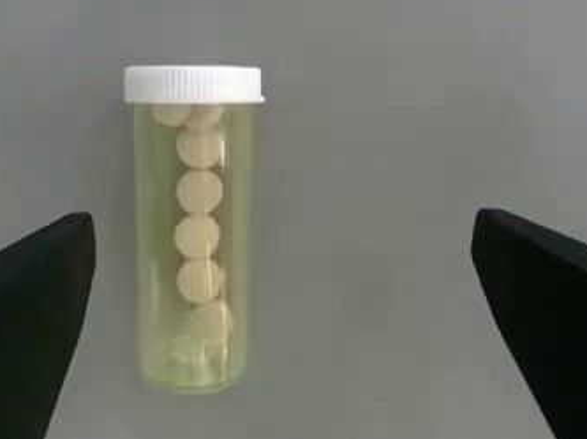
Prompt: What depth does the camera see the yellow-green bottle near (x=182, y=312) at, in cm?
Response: The estimated depth of the yellow-green bottle near (x=182, y=312) from the camera is 12.7 centimeters.

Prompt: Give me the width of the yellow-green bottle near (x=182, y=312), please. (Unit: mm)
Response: To fit around the yellow-green bottle near (x=182, y=312), the fingers should spread 25 millimeters.

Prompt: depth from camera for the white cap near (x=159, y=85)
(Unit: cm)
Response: Seen from the camera, the white cap near (x=159, y=85) lies at a depth of 10.3 centimeters.

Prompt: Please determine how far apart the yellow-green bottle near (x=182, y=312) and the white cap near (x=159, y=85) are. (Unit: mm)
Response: Taking depth into account, the yellow-green bottle near (x=182, y=312) and the white cap near (x=159, y=85) are 53 millimeters apart.

